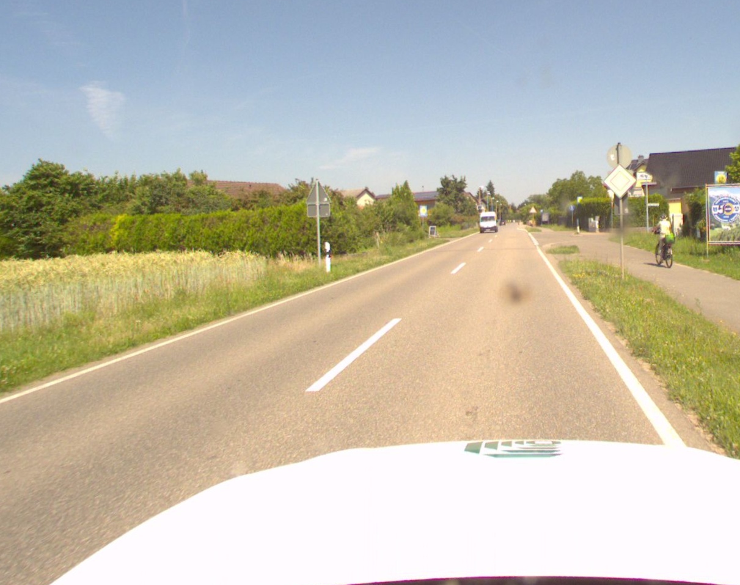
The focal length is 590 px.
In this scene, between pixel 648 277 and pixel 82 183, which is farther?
pixel 82 183

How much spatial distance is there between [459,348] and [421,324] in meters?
1.90

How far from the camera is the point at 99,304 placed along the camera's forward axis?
12.2m

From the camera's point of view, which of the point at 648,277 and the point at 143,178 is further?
the point at 143,178

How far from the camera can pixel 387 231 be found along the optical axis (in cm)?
3834

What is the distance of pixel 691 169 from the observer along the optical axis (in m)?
55.1

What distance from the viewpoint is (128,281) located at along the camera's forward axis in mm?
13043

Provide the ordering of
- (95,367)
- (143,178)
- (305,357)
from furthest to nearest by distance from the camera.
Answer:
(143,178), (95,367), (305,357)

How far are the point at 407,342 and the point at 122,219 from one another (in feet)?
124

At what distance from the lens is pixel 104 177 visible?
4706 cm

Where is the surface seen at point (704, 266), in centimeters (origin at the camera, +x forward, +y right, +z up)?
(1763, 1089, 71)

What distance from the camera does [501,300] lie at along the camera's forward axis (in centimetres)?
1108

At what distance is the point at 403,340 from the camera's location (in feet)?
25.5

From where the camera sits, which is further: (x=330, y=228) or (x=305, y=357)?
(x=330, y=228)

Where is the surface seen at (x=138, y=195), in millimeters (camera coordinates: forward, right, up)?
(41877, -14242, 6375)

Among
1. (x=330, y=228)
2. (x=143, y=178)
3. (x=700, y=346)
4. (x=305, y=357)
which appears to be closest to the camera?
(x=700, y=346)

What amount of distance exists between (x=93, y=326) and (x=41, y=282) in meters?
1.56

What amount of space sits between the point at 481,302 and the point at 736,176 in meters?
19.4

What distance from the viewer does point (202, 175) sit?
43444 mm

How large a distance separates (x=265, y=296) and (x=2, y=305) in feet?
14.6

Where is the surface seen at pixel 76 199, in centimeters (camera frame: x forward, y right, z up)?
(4697, -1988, 677)

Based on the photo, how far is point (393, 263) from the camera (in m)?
23.6

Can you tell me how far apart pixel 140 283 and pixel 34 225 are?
37450 millimetres
